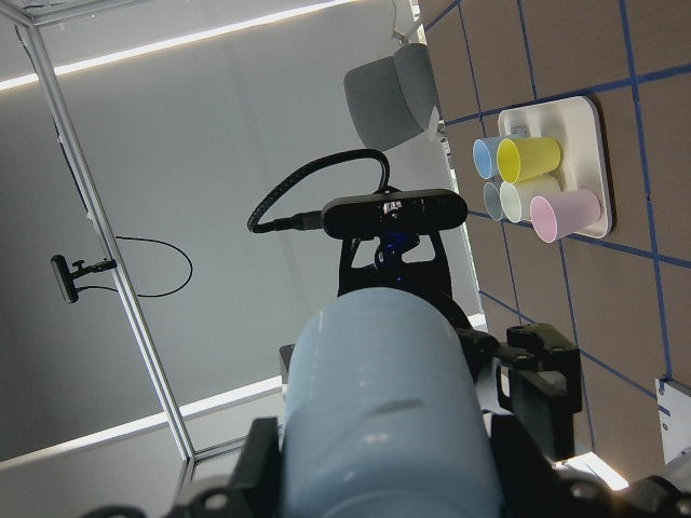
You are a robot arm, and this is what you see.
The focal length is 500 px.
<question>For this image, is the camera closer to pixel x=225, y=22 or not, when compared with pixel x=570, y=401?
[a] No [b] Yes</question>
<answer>[a]</answer>
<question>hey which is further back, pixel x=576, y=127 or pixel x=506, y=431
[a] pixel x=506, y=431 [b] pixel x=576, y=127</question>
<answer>[b]</answer>
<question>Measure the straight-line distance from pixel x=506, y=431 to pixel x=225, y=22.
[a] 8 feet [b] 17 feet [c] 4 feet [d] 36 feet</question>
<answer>[a]</answer>
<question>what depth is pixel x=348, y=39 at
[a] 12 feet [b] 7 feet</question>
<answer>[b]</answer>
